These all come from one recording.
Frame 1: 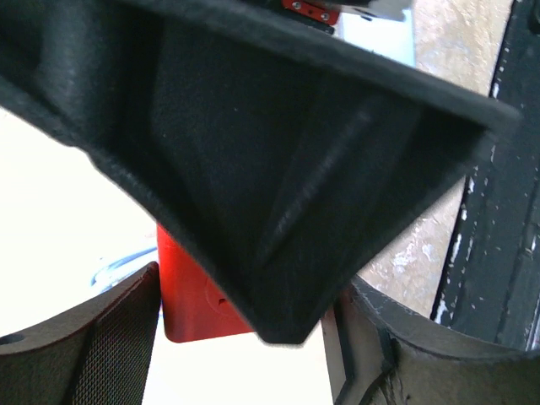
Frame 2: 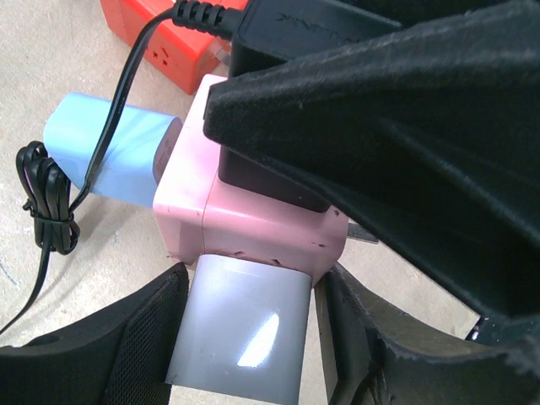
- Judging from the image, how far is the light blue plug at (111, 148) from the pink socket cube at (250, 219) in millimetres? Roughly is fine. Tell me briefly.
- Around 48 millimeters.
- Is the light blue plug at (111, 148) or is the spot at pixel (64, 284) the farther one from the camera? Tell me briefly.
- the spot at pixel (64, 284)
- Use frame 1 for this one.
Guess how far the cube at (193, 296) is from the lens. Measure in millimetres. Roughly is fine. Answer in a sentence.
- The depth is 126 millimeters.
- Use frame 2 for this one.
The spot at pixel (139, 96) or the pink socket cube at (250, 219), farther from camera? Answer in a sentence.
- My answer is the spot at pixel (139, 96).
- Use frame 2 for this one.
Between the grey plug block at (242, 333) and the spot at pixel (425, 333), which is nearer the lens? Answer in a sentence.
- That's the spot at pixel (425, 333).
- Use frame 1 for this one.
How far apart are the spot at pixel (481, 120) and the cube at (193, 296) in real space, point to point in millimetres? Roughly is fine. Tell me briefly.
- Straight line: 103 millimeters.
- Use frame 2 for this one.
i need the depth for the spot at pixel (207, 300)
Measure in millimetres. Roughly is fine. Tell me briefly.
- Depth: 109 millimeters.
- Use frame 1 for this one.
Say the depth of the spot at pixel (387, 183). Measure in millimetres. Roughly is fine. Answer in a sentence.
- I'd say 68 millimeters.
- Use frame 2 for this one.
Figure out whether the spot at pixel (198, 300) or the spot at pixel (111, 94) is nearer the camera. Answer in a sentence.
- That's the spot at pixel (198, 300).
